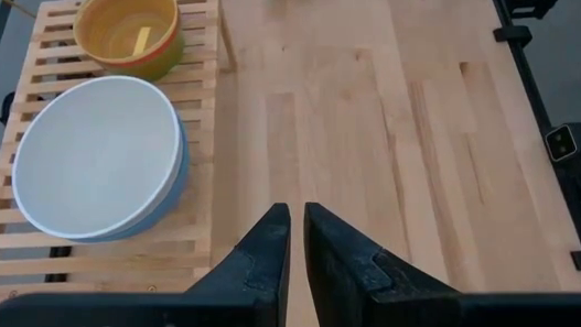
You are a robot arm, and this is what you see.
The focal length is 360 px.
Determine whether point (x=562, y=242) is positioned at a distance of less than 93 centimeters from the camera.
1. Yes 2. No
1

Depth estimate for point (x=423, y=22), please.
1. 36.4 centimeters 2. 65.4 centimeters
2

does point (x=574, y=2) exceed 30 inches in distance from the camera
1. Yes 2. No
1

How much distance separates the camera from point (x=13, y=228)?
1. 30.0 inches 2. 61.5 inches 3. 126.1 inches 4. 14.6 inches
4

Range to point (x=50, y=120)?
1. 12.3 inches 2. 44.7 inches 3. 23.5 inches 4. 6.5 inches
1

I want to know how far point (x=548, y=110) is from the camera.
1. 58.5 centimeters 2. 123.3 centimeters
1

